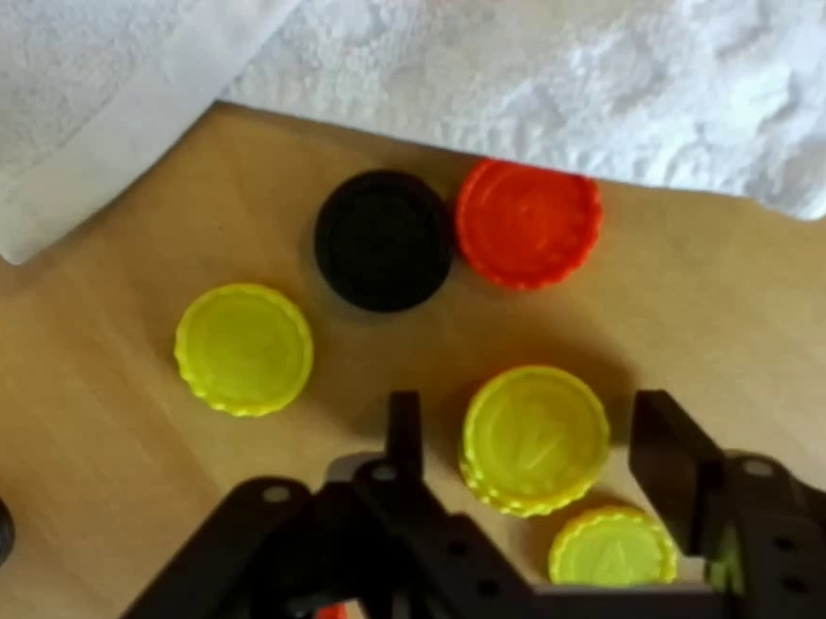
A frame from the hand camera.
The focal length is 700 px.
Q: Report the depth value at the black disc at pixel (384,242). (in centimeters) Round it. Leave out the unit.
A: 15
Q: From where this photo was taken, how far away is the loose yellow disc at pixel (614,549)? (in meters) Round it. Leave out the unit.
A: 0.18
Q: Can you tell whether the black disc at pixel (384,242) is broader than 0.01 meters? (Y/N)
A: Y
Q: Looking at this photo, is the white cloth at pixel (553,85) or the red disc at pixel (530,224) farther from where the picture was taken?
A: red disc
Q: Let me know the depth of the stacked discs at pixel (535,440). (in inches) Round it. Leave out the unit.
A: 6
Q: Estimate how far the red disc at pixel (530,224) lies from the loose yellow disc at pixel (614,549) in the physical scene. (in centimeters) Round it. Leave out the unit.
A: 9
